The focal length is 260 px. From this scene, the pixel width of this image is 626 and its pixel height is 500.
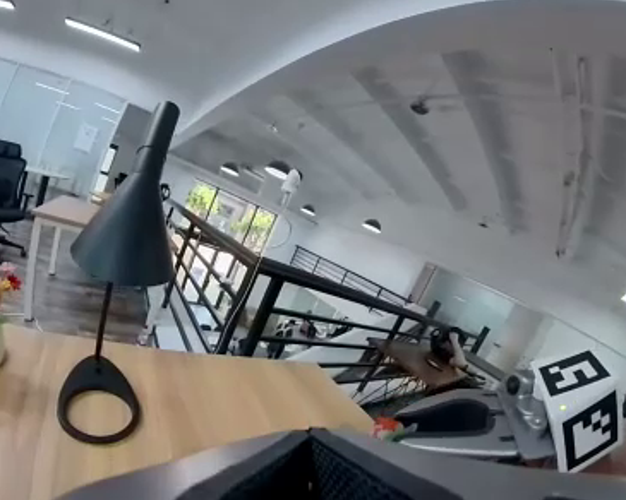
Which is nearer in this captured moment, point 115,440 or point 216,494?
point 216,494

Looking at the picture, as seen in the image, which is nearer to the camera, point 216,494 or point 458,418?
point 216,494

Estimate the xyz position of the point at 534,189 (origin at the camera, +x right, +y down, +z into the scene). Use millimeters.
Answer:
(3139, -991, 3136)

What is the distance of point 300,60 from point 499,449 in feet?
6.063

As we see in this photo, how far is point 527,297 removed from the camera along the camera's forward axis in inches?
180.45

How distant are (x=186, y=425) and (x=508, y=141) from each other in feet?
12.644

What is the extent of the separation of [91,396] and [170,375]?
18.7cm

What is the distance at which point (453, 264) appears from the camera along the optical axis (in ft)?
17.773

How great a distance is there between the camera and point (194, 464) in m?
0.062

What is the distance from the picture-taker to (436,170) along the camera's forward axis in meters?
4.245

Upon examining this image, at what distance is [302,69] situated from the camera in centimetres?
151.7

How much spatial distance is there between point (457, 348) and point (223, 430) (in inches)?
91.77

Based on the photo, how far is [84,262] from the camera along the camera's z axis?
235mm

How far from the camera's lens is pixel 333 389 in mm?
766

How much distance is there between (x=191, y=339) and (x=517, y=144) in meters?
3.908

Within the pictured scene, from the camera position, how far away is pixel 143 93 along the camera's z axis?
382.0 cm

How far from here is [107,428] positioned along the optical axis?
281 millimetres

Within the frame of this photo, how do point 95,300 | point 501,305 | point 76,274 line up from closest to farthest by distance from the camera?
point 95,300 → point 76,274 → point 501,305

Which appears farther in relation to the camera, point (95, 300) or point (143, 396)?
point (95, 300)

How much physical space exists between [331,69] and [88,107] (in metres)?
4.522

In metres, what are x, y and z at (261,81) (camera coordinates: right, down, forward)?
(-0.372, -1.298, 1.841)

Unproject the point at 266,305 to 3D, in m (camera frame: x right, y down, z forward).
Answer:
(-0.230, 0.274, 1.247)

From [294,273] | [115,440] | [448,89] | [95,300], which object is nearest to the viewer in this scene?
[115,440]
